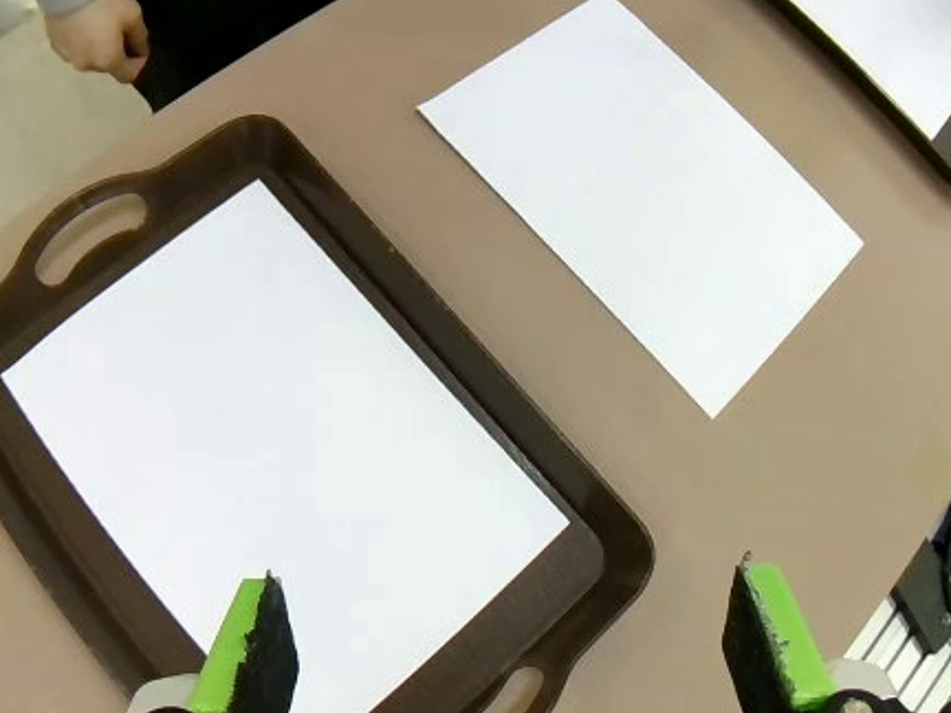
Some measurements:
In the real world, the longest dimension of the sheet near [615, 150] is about 0.296 m.
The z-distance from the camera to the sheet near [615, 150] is 0.565 m.
